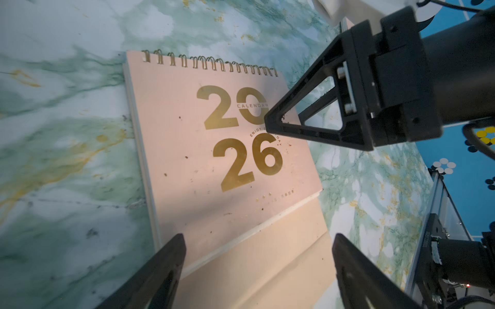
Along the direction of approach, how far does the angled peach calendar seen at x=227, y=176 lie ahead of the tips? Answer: 0.045 metres
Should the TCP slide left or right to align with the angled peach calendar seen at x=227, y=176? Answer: Left
